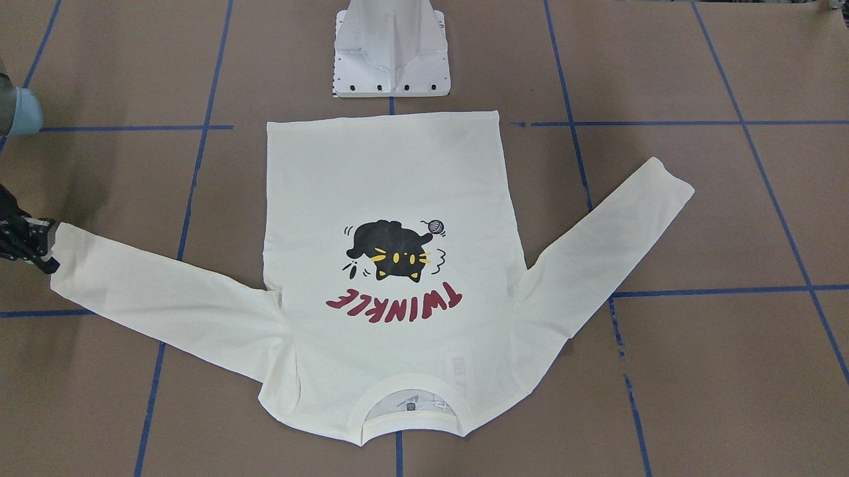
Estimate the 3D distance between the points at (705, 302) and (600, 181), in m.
0.306
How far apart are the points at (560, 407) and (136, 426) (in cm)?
68.8
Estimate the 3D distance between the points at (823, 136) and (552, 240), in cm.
71.8
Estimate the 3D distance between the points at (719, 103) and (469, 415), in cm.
92.3
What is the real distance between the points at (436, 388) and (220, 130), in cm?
69.1
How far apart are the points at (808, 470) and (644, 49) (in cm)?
93.8
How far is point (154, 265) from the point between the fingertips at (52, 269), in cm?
14.8
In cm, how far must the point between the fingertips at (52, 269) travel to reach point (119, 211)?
15.9
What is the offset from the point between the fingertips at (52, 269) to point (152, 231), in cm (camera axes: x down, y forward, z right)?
-6.7, 10.2, 10.8
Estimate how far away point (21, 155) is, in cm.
92.3
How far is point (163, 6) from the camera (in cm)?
111.6
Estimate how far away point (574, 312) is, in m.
0.839
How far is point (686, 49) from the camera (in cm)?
113.8
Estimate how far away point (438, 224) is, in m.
0.902
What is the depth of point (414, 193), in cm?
92.3
